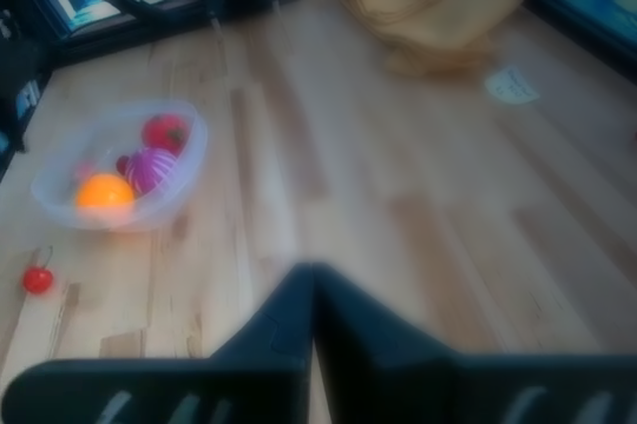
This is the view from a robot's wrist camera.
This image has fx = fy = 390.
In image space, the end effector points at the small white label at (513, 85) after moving up.
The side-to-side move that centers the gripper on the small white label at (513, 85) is 24.6 cm to the right.
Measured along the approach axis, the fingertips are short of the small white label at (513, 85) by 34.5 cm.
